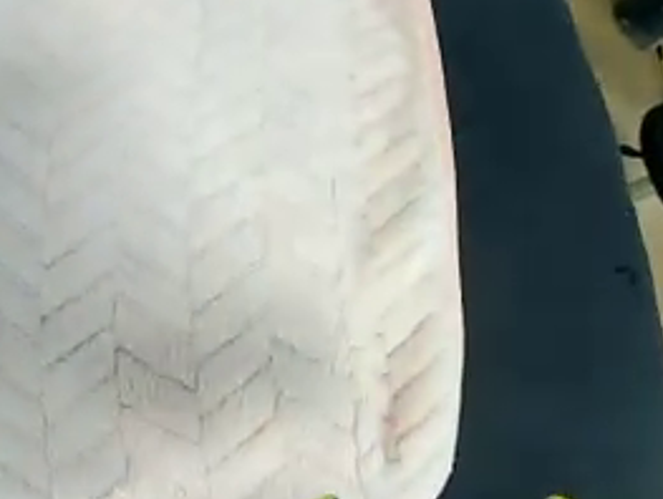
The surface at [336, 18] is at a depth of 23.4 cm.
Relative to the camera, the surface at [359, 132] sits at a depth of 22.6 cm.
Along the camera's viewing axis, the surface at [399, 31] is 24.9 cm out.
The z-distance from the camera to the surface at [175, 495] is 16.4 cm.
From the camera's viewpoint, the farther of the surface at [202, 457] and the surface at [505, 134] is the surface at [505, 134].
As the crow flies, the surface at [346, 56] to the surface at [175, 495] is 19.2 cm.
